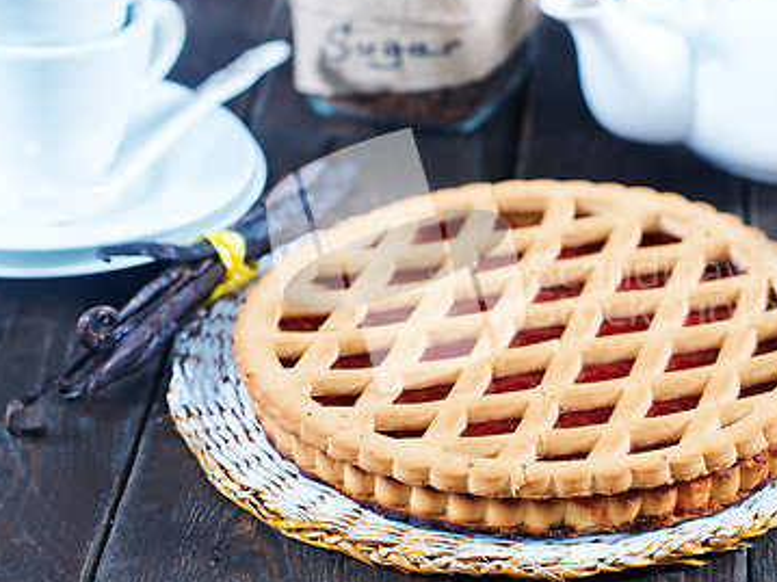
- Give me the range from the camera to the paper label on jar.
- 980 millimeters
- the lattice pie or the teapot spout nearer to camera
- The lattice pie
